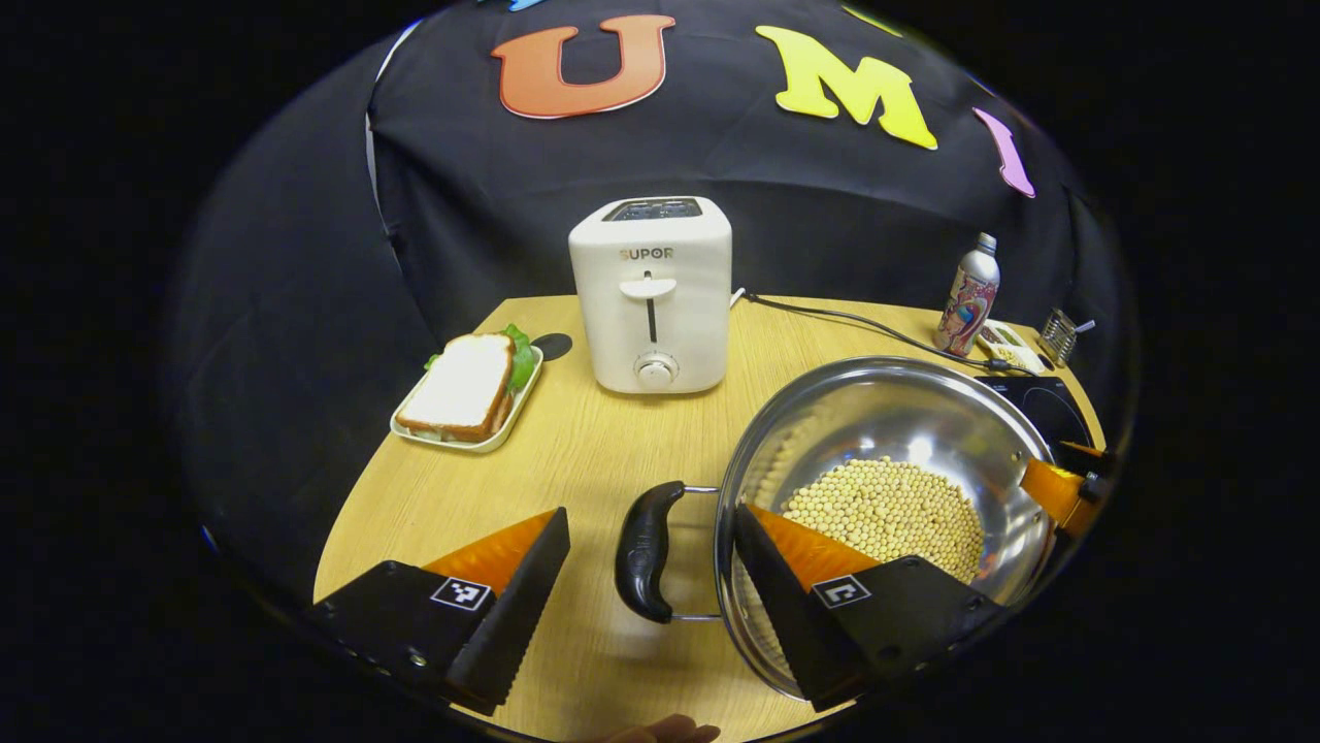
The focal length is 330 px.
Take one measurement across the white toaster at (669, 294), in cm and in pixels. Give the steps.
Real size ≈ 11.0 cm
Opposite edges: (578, 294), (730, 294)
Apparent size = 730 − 578 = 152 px
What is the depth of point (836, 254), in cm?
47.2
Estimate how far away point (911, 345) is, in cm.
32.8
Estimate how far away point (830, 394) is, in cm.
18.9
